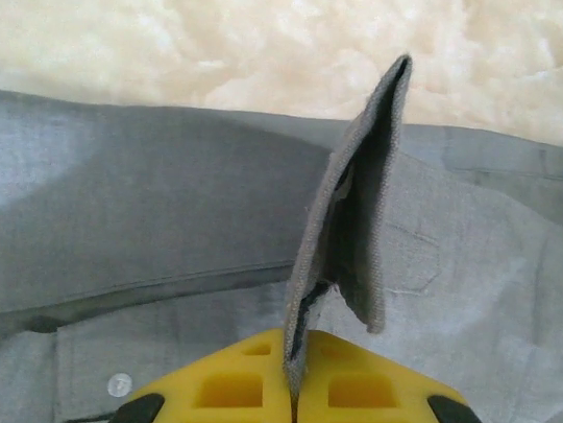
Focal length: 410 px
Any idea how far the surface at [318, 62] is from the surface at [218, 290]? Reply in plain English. In the real scene, the surface at [318, 62] and the surface at [218, 290] are separated by 14.7 cm, point to point.
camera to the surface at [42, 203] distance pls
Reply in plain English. The surface at [42, 203] appears at a camera distance of 20.1 cm.
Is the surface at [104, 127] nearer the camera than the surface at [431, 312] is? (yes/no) yes
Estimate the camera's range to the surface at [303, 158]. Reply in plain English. The camera sees the surface at [303, 158] at a depth of 23.9 cm.
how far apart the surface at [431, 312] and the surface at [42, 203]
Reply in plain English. The real-world distance between the surface at [431, 312] and the surface at [42, 203] is approximately 22.8 cm.
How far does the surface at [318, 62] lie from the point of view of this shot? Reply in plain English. The surface at [318, 62] lies at roughly 24.5 cm from the camera.
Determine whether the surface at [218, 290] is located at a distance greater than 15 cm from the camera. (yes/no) yes
